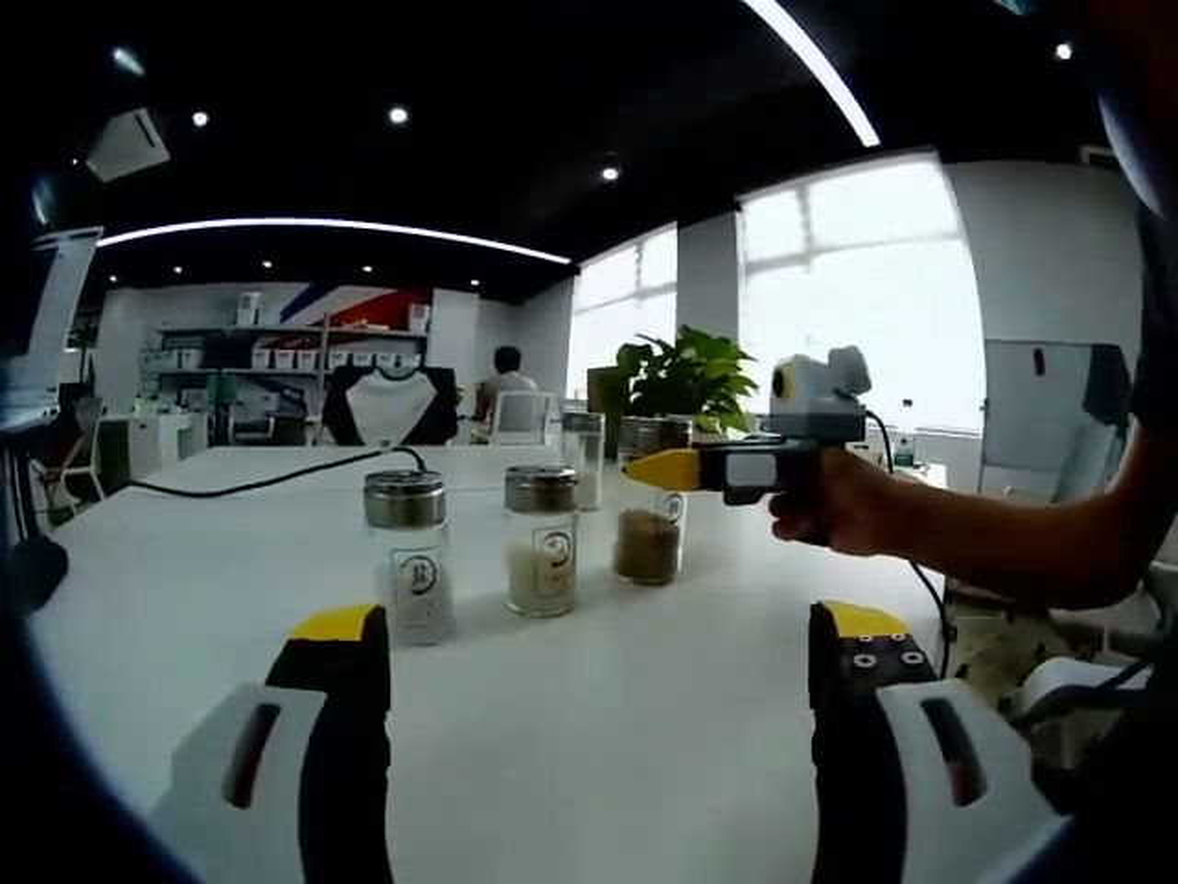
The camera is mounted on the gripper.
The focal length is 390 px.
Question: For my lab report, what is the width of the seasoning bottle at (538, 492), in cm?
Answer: about 3.8 cm

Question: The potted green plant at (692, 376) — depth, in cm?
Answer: about 92.0 cm

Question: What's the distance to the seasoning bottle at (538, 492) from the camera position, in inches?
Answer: about 8.3 in

